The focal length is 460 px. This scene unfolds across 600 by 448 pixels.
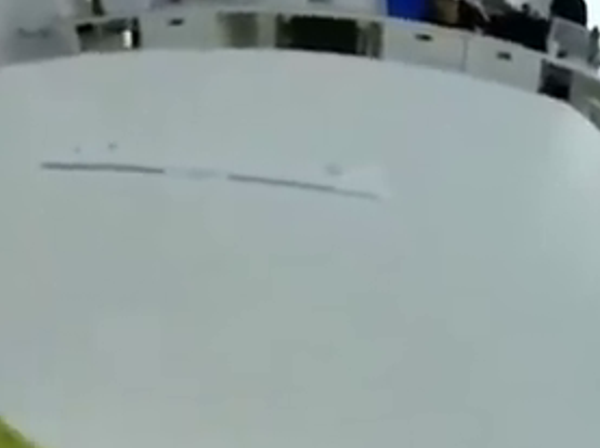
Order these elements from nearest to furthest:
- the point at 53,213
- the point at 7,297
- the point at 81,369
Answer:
the point at 81,369 → the point at 7,297 → the point at 53,213

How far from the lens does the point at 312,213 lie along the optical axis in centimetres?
31.4

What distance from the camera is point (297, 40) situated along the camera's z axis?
308.4 centimetres

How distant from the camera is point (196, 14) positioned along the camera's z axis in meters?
2.077

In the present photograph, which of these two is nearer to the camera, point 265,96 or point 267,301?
point 267,301

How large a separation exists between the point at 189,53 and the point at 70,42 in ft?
8.364

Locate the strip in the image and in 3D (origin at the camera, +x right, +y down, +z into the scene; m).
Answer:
[209, 174], at (-0.071, -0.040, 0.361)

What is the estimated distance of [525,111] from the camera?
683 millimetres

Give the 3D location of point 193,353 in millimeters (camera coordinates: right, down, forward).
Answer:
(-46, 58, 194)

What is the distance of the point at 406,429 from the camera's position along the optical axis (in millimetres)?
171

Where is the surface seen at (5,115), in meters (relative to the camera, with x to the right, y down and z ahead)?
(-0.398, -0.174, 0.545)

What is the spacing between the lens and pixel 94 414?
0.158 m

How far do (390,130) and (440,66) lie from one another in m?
1.798

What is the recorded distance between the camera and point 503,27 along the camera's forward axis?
6.679 feet

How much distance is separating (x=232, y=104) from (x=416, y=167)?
23.9 centimetres

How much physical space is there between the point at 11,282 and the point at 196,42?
2154mm

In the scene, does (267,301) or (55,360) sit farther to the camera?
(267,301)

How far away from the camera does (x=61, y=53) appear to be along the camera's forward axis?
2.743 m
